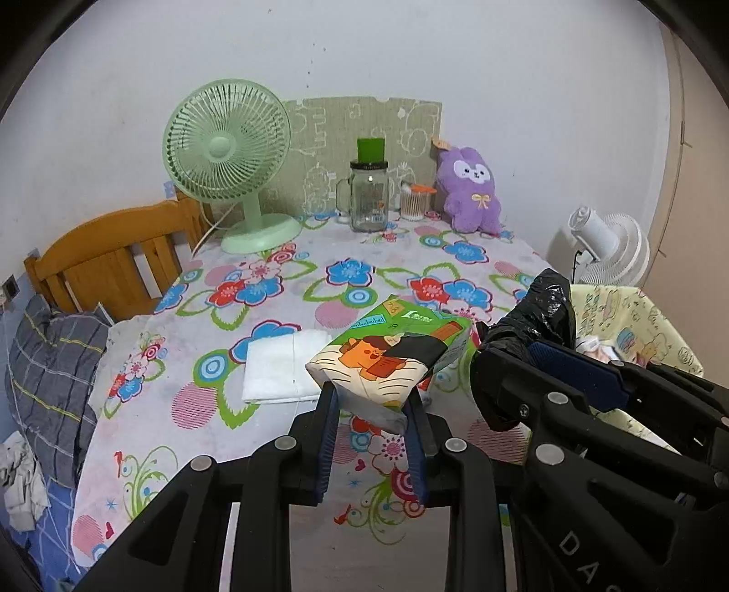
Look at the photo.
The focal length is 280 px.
How far away does the point at (463, 238) sit from the point where this was shot? Use meters. Use a full sentence. The distance from the camera to the point at (463, 238) comes out to 0.527 m.
From where this photo was taken, how far away is the point at (447, 179)? Use meters. Use a full sentence. The estimated depth of the point at (447, 179) from the camera is 0.539 m.
Checking: how far is the point at (351, 386) from my camera right now? Use meters. Use a full sentence. The camera is separated from the point at (351, 386) by 0.104 m.
quick q: the point at (368, 236) under 0.9 m from the cam? Return a boolean. True
Distance of the point at (474, 176) from camera < 0.8 m? Return a boolean. True
